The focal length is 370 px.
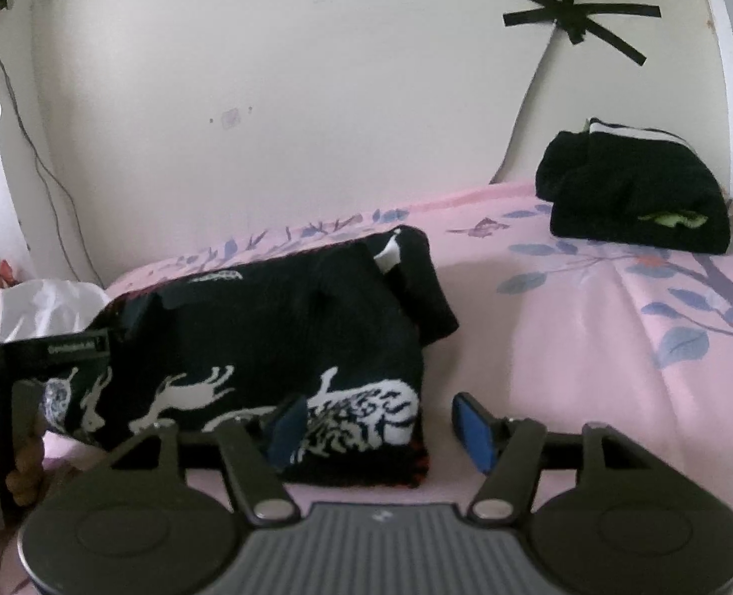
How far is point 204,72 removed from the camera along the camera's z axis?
18.11 inches

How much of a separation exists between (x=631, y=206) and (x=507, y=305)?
146 mm

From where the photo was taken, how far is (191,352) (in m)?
0.206

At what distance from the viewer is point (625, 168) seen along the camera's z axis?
0.814ft

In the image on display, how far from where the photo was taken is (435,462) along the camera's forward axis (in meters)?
0.136

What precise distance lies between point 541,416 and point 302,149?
47.0 cm

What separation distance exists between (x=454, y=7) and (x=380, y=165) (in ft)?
0.791

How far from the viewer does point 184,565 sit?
4.0 cm

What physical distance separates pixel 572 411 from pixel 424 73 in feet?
1.392

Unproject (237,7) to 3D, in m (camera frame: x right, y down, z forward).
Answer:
(-0.196, -0.424, 0.397)

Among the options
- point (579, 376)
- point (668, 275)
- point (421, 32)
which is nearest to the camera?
point (579, 376)

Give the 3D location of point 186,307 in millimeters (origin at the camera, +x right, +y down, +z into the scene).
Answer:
(-125, 6, 237)

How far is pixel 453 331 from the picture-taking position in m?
0.202

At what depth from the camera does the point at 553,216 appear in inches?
11.51

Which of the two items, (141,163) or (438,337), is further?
(141,163)

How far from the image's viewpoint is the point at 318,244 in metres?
0.485

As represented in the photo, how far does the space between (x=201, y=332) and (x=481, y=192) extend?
0.379 meters

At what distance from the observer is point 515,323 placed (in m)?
0.208

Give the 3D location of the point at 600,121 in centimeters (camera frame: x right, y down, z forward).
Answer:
(24.6, -19.2, 30.8)

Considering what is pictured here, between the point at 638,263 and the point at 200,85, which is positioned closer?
the point at 638,263

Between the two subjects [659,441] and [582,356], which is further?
[582,356]

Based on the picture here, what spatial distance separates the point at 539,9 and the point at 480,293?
379 millimetres

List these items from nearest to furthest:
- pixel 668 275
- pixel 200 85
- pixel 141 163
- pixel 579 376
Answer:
pixel 579 376, pixel 668 275, pixel 200 85, pixel 141 163
